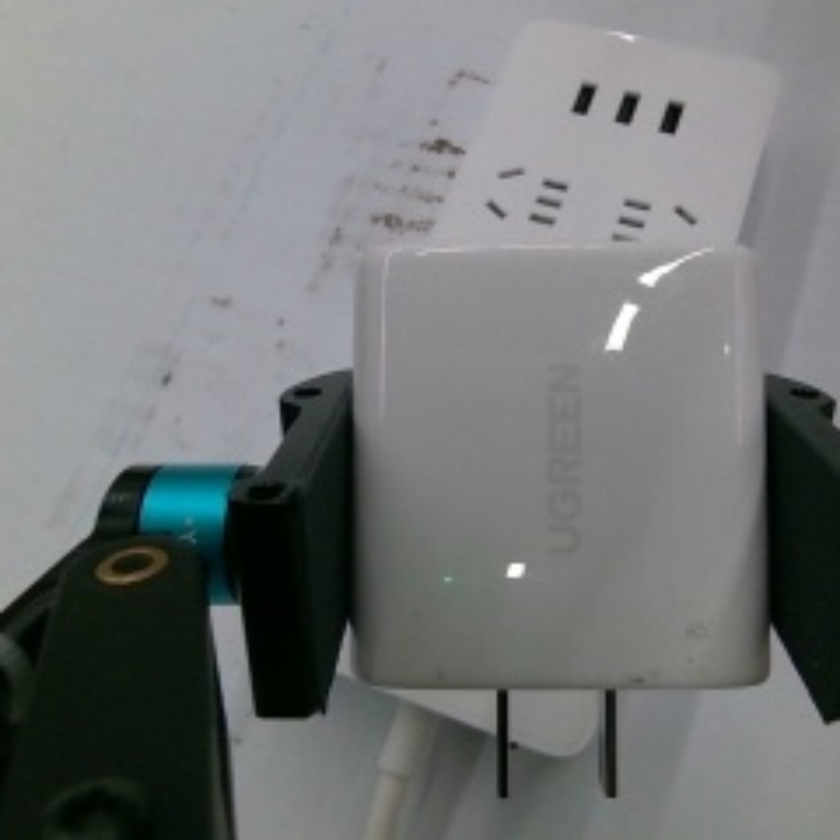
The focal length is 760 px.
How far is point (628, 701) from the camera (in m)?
0.203
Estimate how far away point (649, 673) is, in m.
0.079
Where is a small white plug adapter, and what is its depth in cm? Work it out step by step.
Position in the image: (565, 516)
Opposite edges: (358, 467), (761, 467)
Apparent size = 761 - 358 = 403 px
True size ≈ 4.1 cm
Depth = focal length · true size / apparent size = 760 · 4.1 / 403 = 7.7 cm
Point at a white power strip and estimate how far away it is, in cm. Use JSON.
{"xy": [617, 152], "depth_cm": 23.1}
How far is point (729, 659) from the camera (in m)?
0.079
